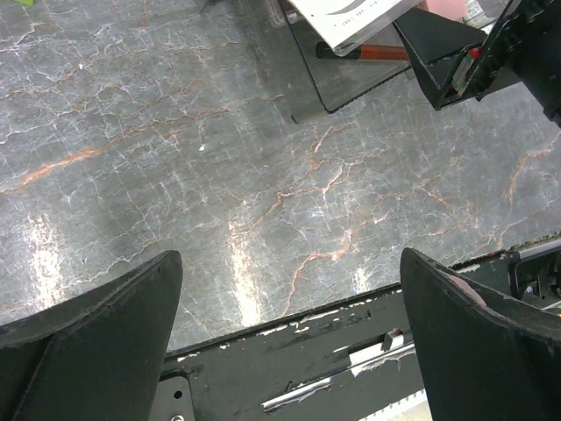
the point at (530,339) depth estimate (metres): 0.066
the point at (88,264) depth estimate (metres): 0.286
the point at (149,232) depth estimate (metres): 0.305
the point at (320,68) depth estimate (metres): 0.298
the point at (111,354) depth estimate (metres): 0.093
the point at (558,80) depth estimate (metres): 0.198
